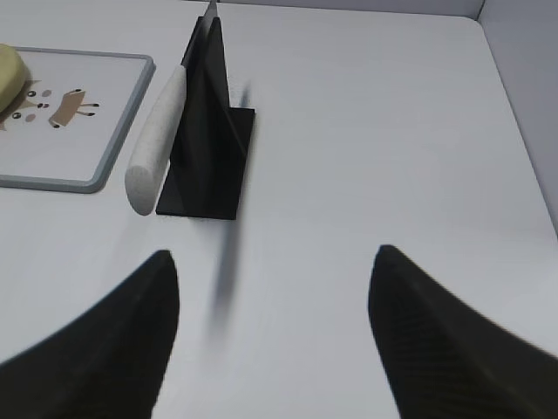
camera-to-stand at (210, 131) distance: 403 mm
camera range to pixel (148, 124): 287 mm
pixel (257, 401) observed depth: 320 mm
3D distance between pixel (47, 41) and the stand at (210, 131): 341 mm
pixel (484, 272)/pixel (47, 41) closer to camera: pixel (484, 272)
viewer distance to pixel (490, 194): 438 mm
